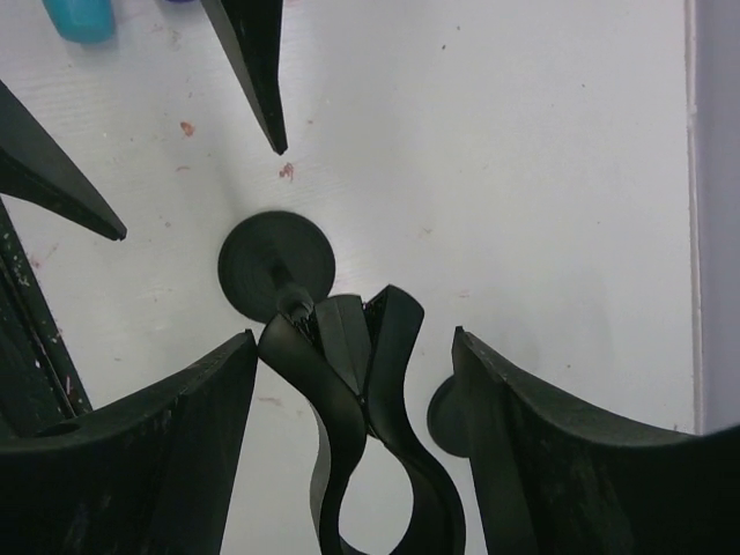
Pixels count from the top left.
L/R offset from the jaws to the clamp stand at (275,259) ... 0.084 m left
forward end effector travel left to the clamp stand at (275,259) ... 0.211 m
